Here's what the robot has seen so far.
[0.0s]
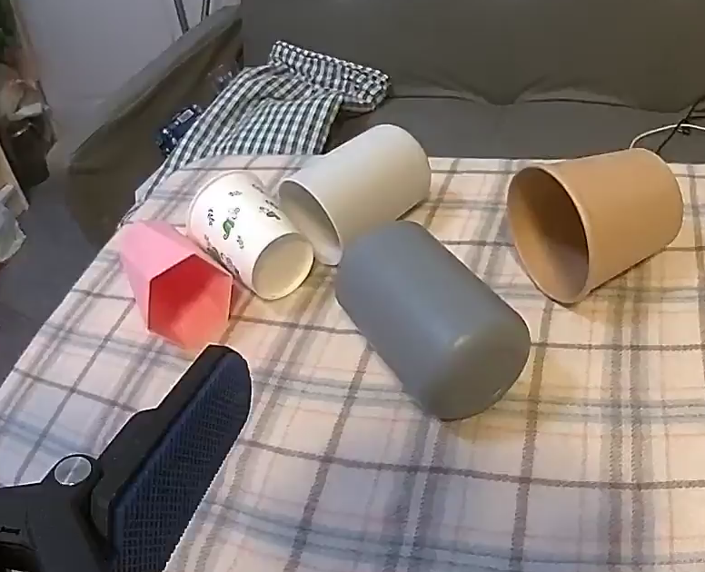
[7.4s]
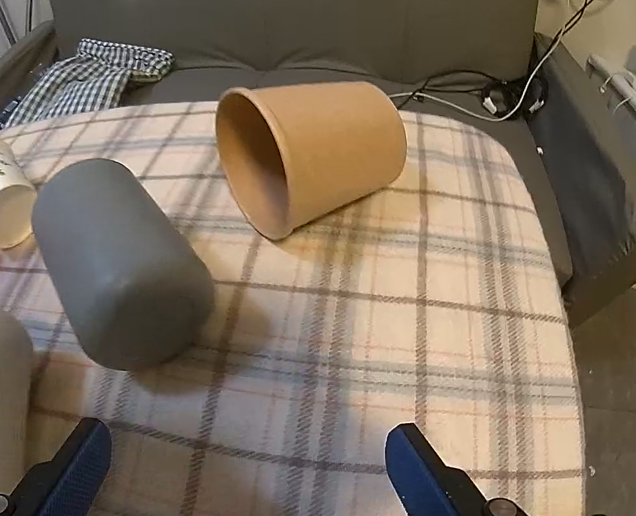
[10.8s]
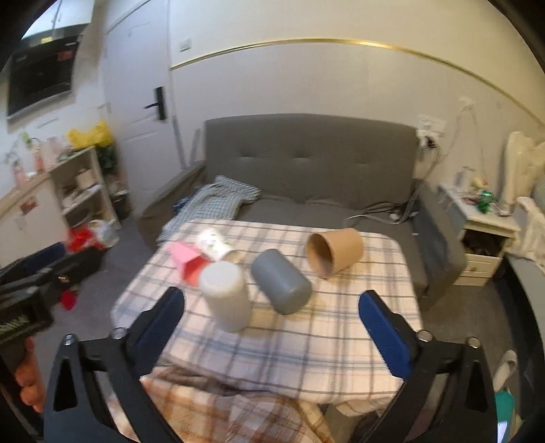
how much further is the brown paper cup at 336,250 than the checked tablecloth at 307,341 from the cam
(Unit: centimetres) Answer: 6.2
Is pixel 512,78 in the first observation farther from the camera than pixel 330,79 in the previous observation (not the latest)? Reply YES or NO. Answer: YES
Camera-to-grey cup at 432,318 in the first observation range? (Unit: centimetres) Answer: 27.3
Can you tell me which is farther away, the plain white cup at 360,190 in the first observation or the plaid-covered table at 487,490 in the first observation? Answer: plain white cup
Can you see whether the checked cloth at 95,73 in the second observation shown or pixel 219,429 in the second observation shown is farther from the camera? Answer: checked cloth at 95,73 in the second observation shown
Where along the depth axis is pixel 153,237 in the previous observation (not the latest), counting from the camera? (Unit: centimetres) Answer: 15.8
